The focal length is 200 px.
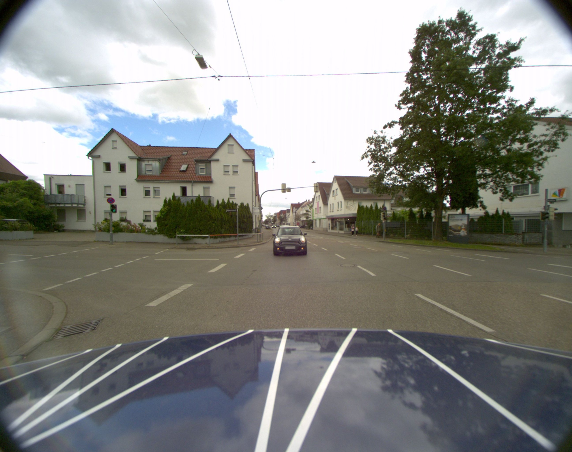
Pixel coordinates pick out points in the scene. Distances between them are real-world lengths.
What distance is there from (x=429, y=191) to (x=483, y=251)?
292 inches

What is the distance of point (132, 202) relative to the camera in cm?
2407

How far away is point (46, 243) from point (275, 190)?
17.4 m

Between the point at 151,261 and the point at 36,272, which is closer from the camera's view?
the point at 36,272

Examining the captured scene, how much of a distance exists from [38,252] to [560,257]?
30.1 m

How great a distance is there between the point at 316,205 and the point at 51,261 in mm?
51173

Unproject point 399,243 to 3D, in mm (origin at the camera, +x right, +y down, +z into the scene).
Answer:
(10257, 1384, 18288)

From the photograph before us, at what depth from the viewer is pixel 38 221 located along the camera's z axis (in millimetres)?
20937

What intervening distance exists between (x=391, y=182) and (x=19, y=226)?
1219 inches

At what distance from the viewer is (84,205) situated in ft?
76.9

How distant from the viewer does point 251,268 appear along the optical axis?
807 centimetres

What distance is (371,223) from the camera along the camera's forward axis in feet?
90.0

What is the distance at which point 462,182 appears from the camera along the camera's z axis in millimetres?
15369

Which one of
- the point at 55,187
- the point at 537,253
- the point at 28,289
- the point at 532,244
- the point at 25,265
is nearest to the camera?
the point at 28,289

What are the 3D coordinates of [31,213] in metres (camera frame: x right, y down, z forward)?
(-26.02, -1.49, 20.42)

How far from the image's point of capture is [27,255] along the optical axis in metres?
9.81

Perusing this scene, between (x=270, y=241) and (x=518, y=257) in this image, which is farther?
(x=270, y=241)

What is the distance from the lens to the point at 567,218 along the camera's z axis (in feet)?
59.9

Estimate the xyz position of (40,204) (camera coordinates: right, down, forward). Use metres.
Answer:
(-26.21, -2.47, 21.35)

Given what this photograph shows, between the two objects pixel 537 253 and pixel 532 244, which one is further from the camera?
pixel 532 244

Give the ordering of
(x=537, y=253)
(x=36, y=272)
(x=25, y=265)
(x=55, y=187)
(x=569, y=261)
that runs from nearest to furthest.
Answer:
1. (x=36, y=272)
2. (x=25, y=265)
3. (x=569, y=261)
4. (x=537, y=253)
5. (x=55, y=187)

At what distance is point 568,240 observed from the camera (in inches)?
720

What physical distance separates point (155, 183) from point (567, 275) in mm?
31705
